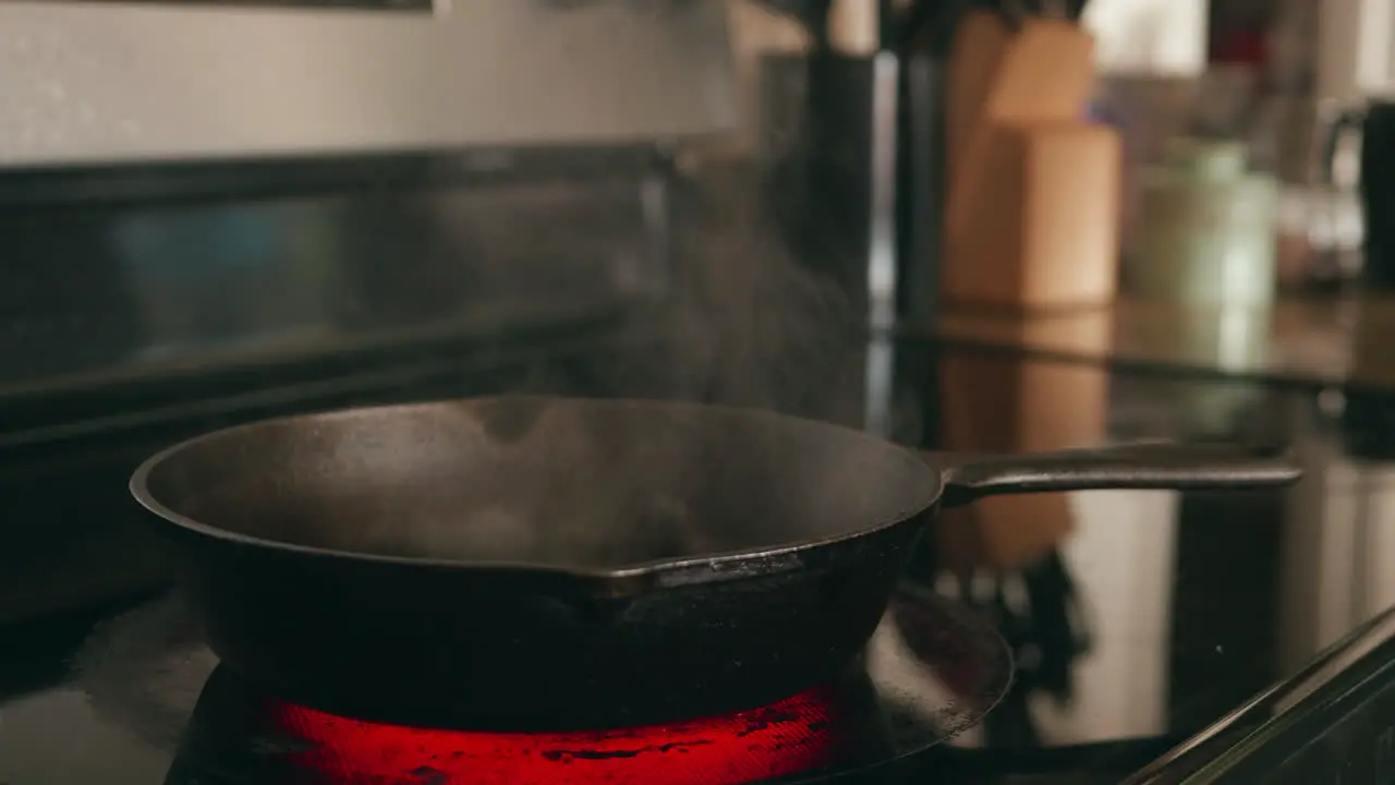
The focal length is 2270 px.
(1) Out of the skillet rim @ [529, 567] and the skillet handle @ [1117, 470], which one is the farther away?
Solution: I think the skillet handle.
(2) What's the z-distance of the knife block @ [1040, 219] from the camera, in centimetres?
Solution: Roughly 164.6 centimetres.
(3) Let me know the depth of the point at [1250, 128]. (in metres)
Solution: Approximately 2.045 metres.
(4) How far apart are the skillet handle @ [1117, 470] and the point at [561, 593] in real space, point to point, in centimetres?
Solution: Roughly 24.2 centimetres.
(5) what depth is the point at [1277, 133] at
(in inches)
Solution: The depth is 79.7 inches.
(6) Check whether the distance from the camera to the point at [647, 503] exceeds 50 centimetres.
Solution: yes
